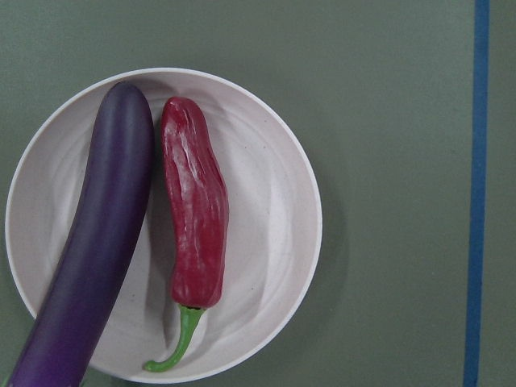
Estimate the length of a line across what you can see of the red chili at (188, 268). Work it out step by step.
Actual span: about 15.9 cm
Edge pixels: (182, 358), (199, 108)
Apparent span = sqrt((199 - 182)^2 + (358 - 108)^2) = 251 px
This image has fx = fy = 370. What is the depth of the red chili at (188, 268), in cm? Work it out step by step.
Depth = focal length * actual span / apparent span = 370 * 15.9 / 251 = 23.4 cm
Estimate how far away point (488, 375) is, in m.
0.253
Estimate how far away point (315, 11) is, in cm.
26.9
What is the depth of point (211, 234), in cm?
22.4
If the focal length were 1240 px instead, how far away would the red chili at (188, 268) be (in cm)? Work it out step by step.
Depth = focal length * actual span / apparent span = 1240 * 15.9 / 251 = 78.5 cm
